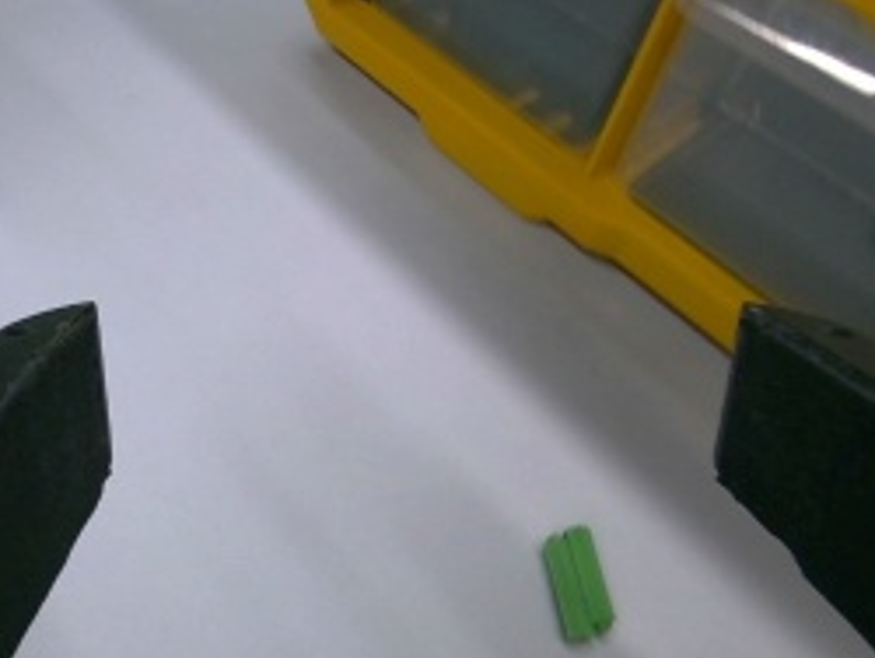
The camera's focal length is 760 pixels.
(1) Quick one: is the small green ribbed block under 2.7 cm wide?
Solution: yes
